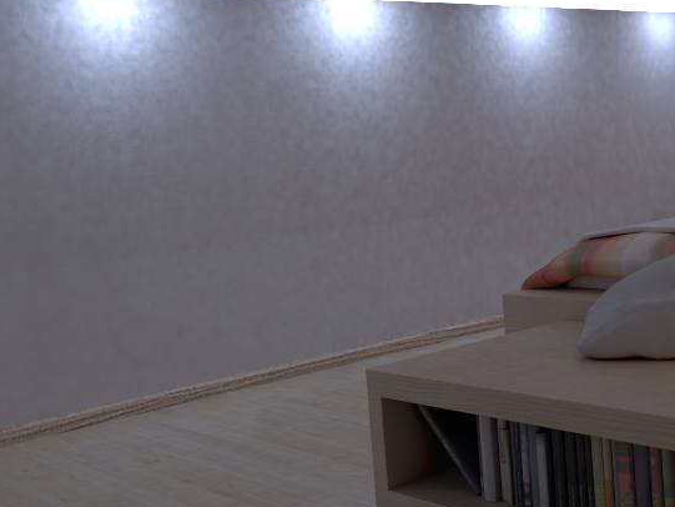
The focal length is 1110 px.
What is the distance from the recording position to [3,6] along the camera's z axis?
10.5ft

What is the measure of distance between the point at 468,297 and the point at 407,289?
1.07 ft

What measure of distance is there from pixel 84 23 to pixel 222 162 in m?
0.63

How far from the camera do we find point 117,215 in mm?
3451

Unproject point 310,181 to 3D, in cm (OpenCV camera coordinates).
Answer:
(-10, -25, 389)

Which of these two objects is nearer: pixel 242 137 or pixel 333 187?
pixel 242 137

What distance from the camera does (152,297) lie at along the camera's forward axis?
11.6 feet

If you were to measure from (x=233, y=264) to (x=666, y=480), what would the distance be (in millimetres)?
2100

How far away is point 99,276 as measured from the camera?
3.42 metres

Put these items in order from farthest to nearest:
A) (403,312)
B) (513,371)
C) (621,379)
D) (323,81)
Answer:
(403,312), (323,81), (513,371), (621,379)

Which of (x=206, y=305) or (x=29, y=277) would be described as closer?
(x=29, y=277)

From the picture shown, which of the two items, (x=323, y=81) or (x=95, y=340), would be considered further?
(x=323, y=81)

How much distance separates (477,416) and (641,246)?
0.74 meters

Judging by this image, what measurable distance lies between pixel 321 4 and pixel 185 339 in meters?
1.27

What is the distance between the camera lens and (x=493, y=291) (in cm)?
447

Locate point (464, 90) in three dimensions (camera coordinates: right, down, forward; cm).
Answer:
(51, -65, 435)

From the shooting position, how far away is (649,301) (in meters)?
2.20

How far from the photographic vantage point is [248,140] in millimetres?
3733

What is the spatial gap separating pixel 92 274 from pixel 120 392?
0.38 meters

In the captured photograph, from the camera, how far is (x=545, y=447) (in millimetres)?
2039

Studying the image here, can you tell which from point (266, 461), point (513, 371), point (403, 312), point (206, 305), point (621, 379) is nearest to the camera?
point (621, 379)

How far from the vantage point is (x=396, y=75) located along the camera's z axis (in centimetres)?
412

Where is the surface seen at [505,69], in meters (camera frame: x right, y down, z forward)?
(0.69, -0.76, 4.49)
